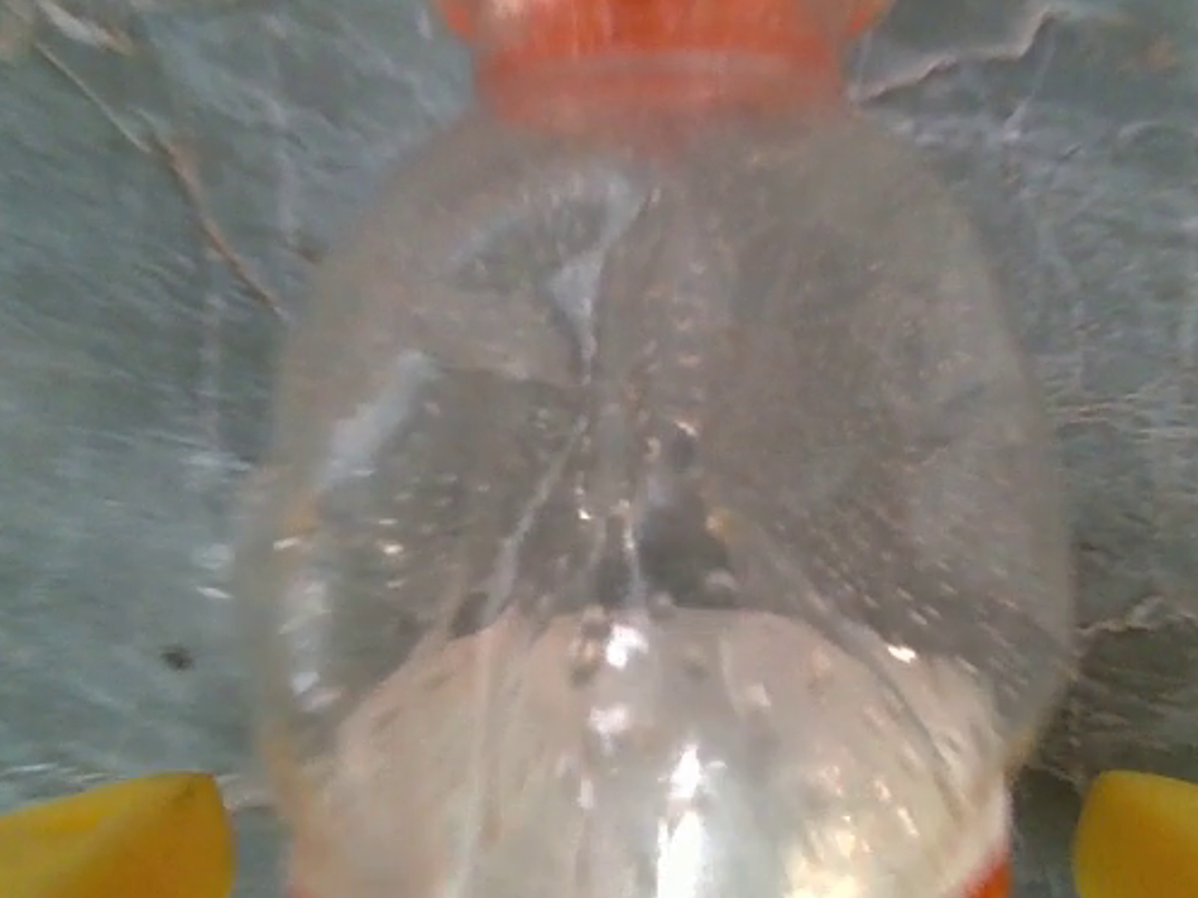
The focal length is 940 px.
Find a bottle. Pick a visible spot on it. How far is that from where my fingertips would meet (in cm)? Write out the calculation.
Where the fingertips would meet: pixel (652, 815), depth ~ 9.3 cm
Bottle: pixel (656, 567), depth ~ 7.4 cm
Ahead = object depth - fingertip depth = 7.4 - 9.3 = -1.9 cm
Right of the fingertips ~ 0.0 cm
Down from the fingertips ~ -2.7 cm
Total distance = sqrt(ahead**2 + right**2 + down**2) = sqrt((-1.9)**2 + 0.0**2 + (-2.7)**2) = 3.3 cm
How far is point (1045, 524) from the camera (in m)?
0.092
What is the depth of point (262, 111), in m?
0.099
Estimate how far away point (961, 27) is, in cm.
8.8
